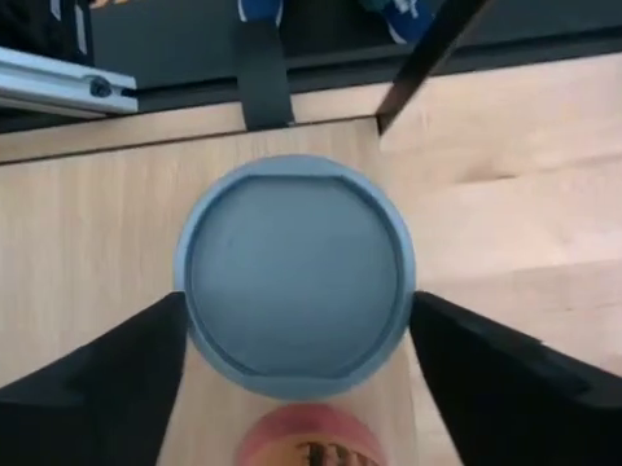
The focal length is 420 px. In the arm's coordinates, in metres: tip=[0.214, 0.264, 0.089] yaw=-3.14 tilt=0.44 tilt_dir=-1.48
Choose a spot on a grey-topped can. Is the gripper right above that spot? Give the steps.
Grey-topped can: pixel (294, 275)
Going straight down, the gripper lands at: (305, 307)
Gap right in the picture ≈ -0.002 m
Gap up in the picture ≈ 0.008 m
Picture right, in the arm's axes = (cos(yaw), sin(yaw)) = (cos(-3.14), sin(-3.14)) = (-1.000, -0.002)
Picture up, in the arm's axes = (-sin(yaw), cos(yaw)) = (0.002, -1.000)
Move = gap right × picture right + gap up × picture up = -0.002 × (-1.000, -0.002) + 0.008 × (0.002, -1.000) = (0.002, -0.008) m
Target = tip + move = (0.214, 0.264) + (0.002, -0.008) = (0.216, 0.256) m
Distance to move = √(0.002² + (-0.008)²) = 0.008 m
Lined up (within 0.02 m)? 0.008 < 0.02, so yes
